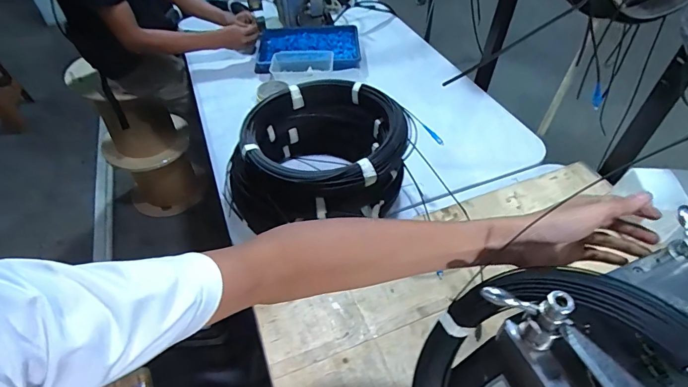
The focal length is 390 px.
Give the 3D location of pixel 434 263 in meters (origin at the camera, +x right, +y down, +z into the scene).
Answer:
(0.094, 0.073, 0.406)

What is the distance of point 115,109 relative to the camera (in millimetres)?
1375

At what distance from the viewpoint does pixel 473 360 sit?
16.70 inches

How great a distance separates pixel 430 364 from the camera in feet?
1.411

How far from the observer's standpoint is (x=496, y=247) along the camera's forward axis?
15.99 inches

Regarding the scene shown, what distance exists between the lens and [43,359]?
21.3 cm

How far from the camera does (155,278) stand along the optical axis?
0.275 meters

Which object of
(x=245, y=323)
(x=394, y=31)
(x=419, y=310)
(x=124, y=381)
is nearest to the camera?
(x=419, y=310)

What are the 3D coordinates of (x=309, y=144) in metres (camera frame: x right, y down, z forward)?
(-0.081, -0.114, 0.908)

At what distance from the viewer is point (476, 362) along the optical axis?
42.0 centimetres

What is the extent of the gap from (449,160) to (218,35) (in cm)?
80.8

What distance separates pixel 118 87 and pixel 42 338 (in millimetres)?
1397

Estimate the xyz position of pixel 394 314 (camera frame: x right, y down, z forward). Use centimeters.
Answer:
(8.2, 19.6, 63.3)

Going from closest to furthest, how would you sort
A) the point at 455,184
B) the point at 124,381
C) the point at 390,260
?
1. the point at 390,260
2. the point at 124,381
3. the point at 455,184

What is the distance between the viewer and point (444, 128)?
1.009m

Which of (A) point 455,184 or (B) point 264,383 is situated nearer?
(A) point 455,184

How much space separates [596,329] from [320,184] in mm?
400

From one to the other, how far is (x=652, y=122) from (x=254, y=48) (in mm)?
1106

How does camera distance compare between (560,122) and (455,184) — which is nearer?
(455,184)

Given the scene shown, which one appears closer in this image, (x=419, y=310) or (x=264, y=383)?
(x=419, y=310)

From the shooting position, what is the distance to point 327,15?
1424 millimetres

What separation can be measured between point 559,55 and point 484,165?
3.510ft

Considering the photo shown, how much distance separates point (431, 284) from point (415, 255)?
0.293 m
